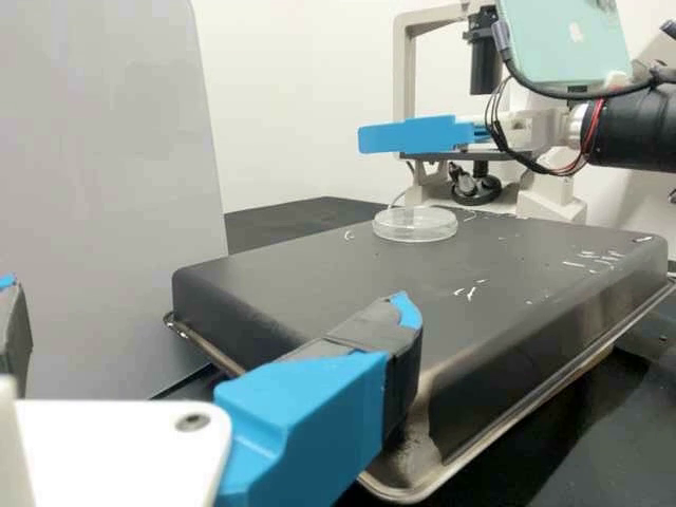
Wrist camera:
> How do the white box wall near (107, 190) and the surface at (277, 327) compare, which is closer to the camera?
the surface at (277, 327)
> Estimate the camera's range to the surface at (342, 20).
approx. 113.7 cm
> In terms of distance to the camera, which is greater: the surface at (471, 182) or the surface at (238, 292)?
the surface at (471, 182)
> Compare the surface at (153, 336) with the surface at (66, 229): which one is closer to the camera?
the surface at (66, 229)
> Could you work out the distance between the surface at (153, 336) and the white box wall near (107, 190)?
approx. 12.4 cm
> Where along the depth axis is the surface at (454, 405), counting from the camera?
approx. 22.6 cm
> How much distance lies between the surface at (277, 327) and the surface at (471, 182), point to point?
approx. 50.3 cm
